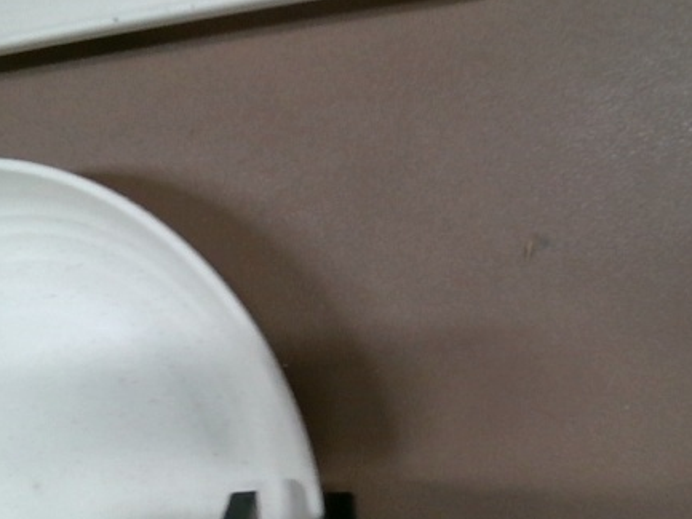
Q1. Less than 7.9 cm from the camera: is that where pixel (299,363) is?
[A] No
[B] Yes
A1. [A] No

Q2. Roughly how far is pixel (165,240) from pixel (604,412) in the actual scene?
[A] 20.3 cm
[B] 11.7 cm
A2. [B] 11.7 cm

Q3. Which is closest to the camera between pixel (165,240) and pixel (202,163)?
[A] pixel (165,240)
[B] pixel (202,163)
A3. [A] pixel (165,240)

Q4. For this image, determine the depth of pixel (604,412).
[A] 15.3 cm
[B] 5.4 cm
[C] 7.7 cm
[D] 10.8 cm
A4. [A] 15.3 cm

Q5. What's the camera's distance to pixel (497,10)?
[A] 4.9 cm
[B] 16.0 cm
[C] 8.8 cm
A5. [B] 16.0 cm

